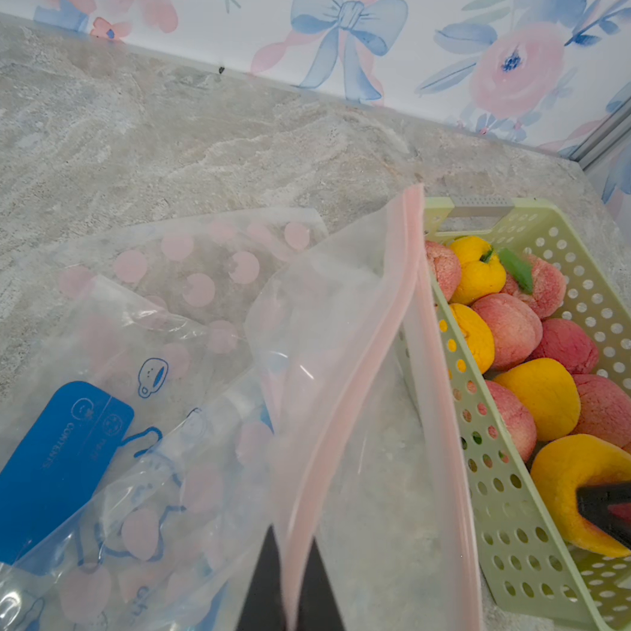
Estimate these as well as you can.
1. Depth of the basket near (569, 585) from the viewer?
227 mm
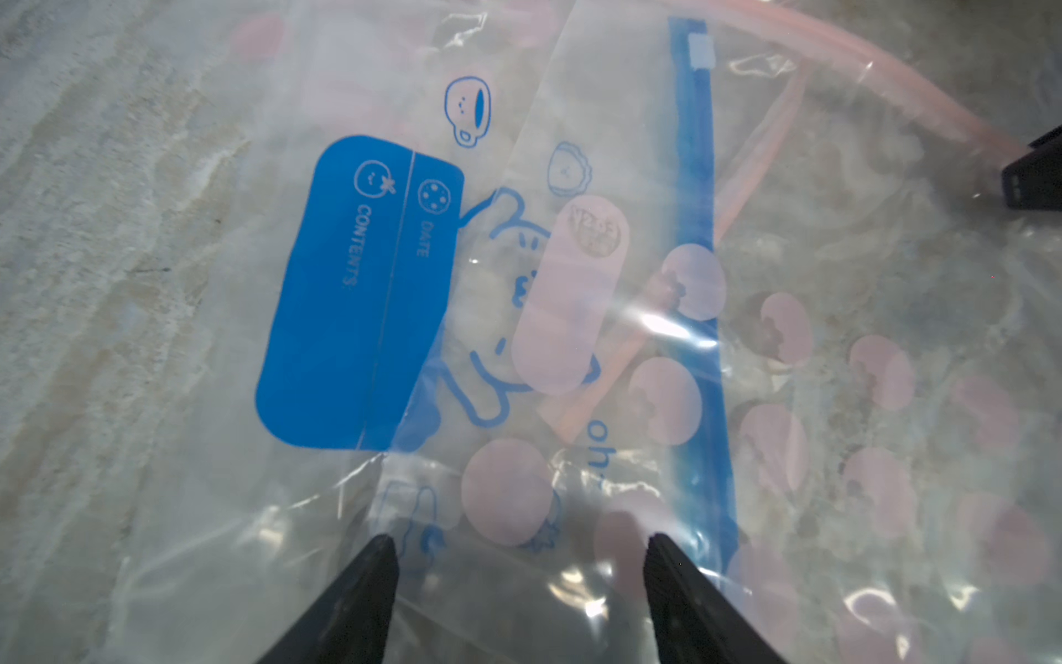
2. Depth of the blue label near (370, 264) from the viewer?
123 mm
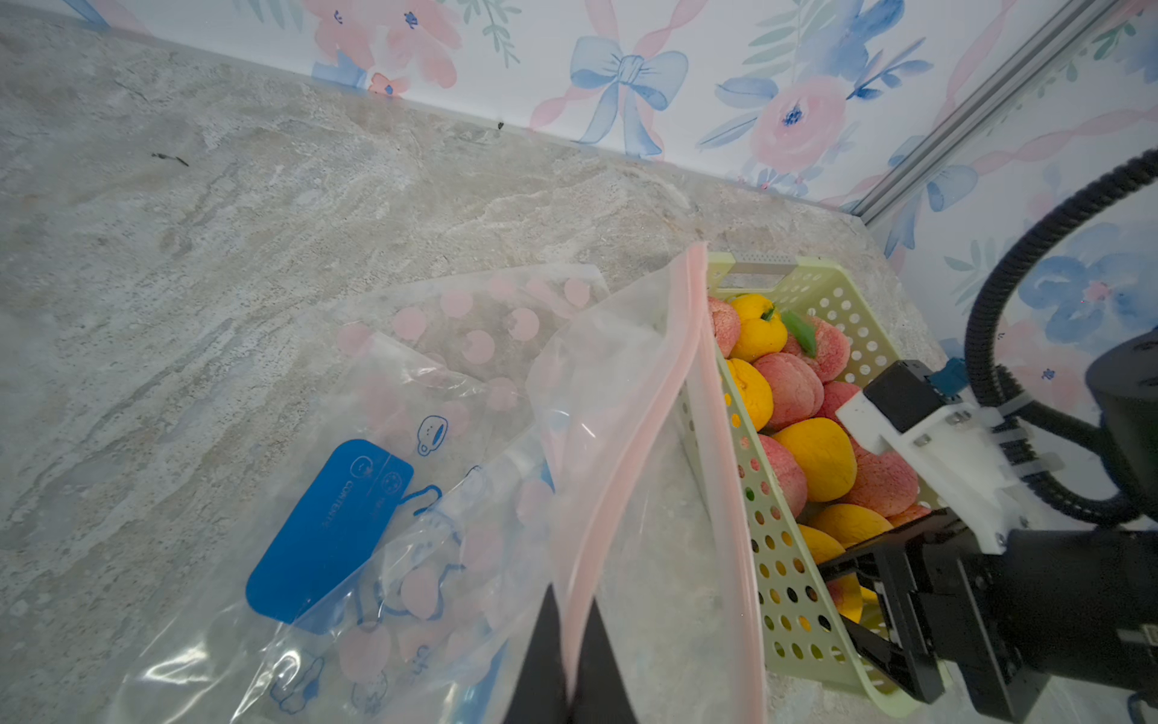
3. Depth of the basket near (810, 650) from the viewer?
243 mm
